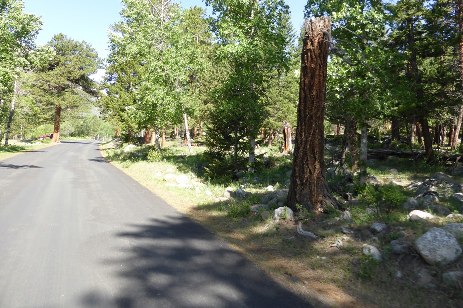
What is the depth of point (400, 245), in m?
5.12
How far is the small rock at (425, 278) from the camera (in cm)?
441.0
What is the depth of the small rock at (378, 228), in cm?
605.1
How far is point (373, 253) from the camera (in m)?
5.21
